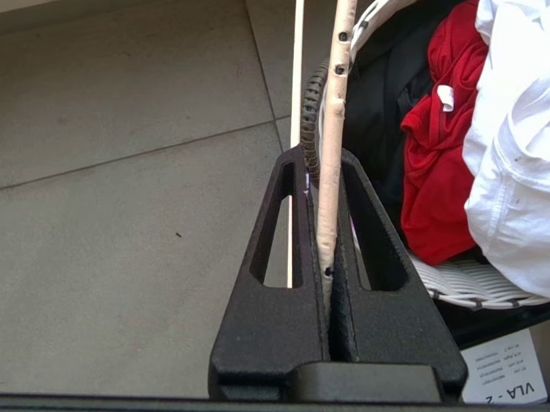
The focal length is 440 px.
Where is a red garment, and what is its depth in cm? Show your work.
Position in the image: (437, 176)
Edges: (432, 264), (449, 15)
Apparent size = √((449 - 432)² + (264 - 15)²) = 250 px
Real size ≈ 25.6 cm
Depth = focal length × real size / apparent size = 440 × 25.6 / 250 = 45.1 cm
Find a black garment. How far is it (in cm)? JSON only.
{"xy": [390, 81], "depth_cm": 43.6}
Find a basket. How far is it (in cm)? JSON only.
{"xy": [464, 283], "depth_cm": 45.3}
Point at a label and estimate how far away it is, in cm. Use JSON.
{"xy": [505, 376], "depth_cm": 51.0}
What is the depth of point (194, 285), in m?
0.72
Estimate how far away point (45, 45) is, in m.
0.69
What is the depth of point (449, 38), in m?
0.43
